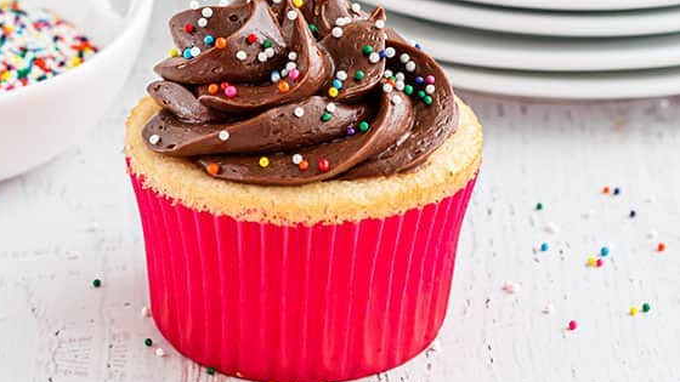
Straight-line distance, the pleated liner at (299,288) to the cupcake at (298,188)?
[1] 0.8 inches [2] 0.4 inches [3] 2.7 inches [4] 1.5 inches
1
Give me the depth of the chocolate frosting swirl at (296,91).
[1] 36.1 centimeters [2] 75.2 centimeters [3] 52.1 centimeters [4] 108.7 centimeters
3
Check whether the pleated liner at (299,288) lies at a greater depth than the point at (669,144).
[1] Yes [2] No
2
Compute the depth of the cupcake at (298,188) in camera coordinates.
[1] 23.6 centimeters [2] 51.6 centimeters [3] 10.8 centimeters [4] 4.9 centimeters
2
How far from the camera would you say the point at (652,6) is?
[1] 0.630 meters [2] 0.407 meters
1
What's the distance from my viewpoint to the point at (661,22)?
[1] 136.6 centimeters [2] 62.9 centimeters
2
